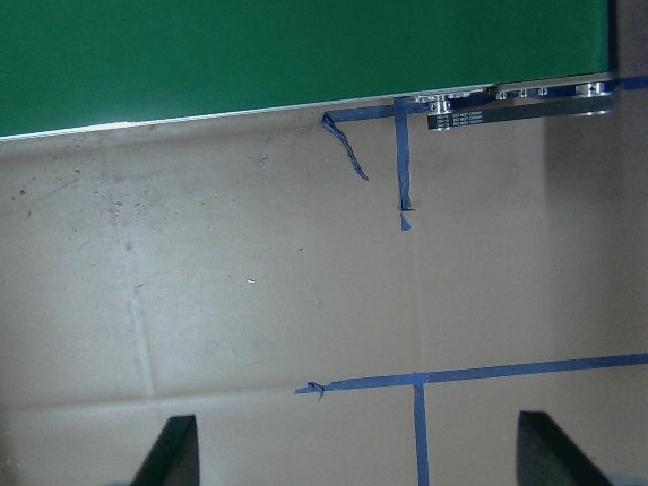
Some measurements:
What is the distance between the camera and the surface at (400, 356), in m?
It's about 0.479 m away.
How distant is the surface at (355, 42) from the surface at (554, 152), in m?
It comes to 0.201 m.
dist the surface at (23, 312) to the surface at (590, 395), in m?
Around 0.522 m, point to point.
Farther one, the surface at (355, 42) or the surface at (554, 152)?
Looks like the surface at (554, 152).
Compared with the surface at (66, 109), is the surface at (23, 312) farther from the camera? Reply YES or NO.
YES
